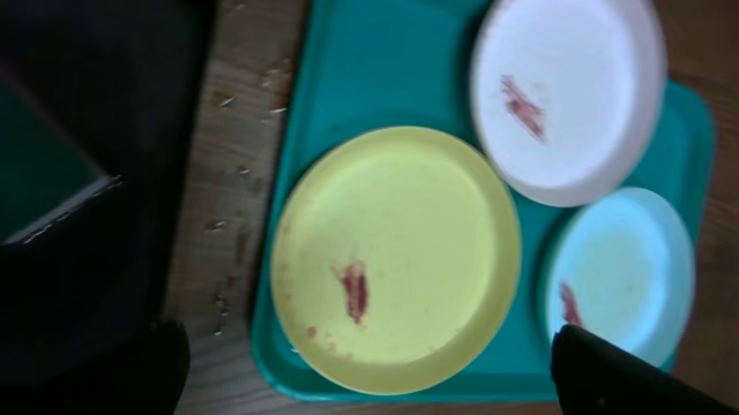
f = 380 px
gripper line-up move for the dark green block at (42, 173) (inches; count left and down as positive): (6, 0)
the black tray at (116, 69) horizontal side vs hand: left
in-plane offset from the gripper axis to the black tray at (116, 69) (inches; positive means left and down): (6, -2)
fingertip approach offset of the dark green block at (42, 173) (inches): 4
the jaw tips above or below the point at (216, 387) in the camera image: above
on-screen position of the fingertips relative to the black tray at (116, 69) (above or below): below
